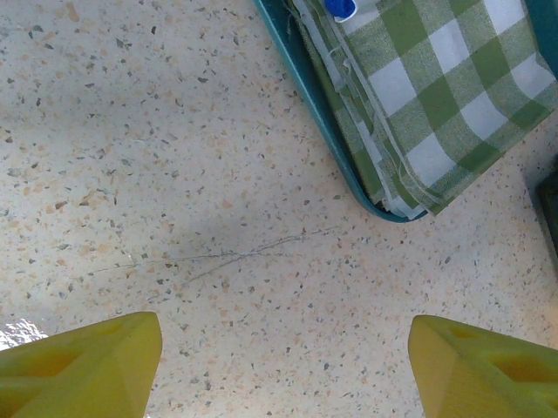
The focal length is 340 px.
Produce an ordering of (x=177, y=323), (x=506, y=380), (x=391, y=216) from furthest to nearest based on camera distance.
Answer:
(x=391, y=216)
(x=177, y=323)
(x=506, y=380)

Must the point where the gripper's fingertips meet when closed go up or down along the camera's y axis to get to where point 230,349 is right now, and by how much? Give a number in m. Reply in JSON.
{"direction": "down", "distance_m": 0.037}

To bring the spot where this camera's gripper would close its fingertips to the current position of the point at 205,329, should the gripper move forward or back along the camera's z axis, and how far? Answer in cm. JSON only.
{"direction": "forward", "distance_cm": 7.2}

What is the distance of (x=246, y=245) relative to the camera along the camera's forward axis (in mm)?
170

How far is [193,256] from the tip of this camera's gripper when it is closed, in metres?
0.080

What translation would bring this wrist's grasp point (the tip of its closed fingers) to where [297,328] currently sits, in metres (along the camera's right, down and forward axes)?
(0.009, 0.031, 0.091)

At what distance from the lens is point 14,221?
13.4cm

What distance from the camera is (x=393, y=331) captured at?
20.9 cm

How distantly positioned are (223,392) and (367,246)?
11.0 centimetres

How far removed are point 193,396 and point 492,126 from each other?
22.9cm

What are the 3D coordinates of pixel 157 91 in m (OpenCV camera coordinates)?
(-0.054, -0.052, 0.150)

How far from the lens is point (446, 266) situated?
0.728 feet

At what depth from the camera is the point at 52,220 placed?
138mm

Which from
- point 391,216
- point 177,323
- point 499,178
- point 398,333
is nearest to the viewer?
point 177,323

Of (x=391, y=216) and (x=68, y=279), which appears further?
(x=391, y=216)

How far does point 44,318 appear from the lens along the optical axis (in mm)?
139

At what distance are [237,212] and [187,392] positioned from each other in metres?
0.091

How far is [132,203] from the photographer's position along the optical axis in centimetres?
14.9

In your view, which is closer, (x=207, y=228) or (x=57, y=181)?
(x=57, y=181)

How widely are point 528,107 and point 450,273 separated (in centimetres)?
11.8

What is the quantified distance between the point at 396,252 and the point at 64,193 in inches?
6.95

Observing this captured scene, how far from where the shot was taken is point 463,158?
0.200 meters

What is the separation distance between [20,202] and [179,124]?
71mm

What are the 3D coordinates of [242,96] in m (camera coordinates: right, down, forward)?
(-0.018, -0.055, 0.164)

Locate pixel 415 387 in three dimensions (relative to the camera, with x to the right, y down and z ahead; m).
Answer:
(0.089, 0.116, 0.219)

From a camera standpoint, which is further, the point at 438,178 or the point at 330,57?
the point at 438,178

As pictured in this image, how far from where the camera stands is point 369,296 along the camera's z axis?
0.657 ft
